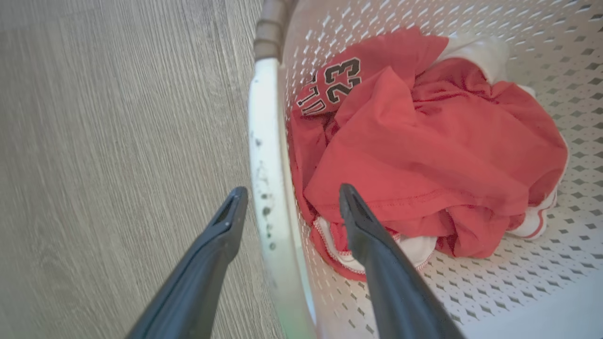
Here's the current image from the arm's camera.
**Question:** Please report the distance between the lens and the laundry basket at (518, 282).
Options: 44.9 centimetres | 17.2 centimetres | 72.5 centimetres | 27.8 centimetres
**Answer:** 17.2 centimetres

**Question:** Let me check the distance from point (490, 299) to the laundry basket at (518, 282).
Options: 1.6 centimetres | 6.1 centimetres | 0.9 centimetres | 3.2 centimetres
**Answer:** 3.2 centimetres

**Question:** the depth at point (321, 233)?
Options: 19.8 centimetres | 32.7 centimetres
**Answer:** 19.8 centimetres

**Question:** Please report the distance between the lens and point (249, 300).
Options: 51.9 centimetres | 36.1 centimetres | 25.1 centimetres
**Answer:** 25.1 centimetres

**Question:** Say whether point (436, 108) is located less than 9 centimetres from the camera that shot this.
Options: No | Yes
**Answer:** No

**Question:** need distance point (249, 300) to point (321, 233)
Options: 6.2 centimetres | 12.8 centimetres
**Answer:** 12.8 centimetres

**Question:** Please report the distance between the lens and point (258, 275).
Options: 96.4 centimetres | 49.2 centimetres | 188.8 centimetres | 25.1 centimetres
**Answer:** 25.1 centimetres

